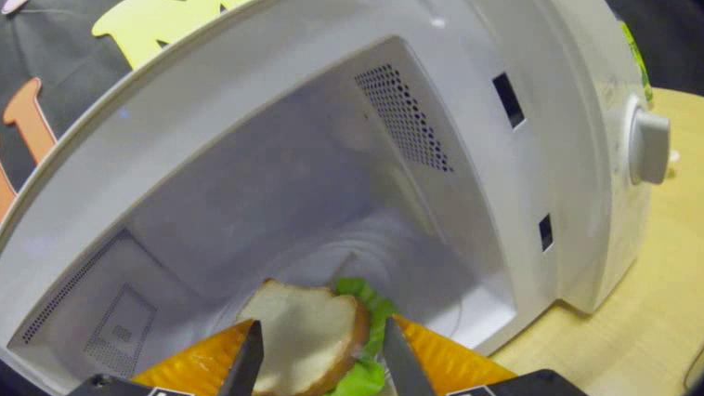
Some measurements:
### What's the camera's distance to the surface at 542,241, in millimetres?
That's 132 mm.

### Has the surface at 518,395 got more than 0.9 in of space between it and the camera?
yes

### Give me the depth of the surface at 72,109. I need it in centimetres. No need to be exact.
33 cm, roughly.

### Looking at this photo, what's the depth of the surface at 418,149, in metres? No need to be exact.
Around 0.14 m.

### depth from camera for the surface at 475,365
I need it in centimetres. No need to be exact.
It's about 9 cm away.

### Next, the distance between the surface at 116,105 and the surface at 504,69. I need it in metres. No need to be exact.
Around 0.12 m, point to point.

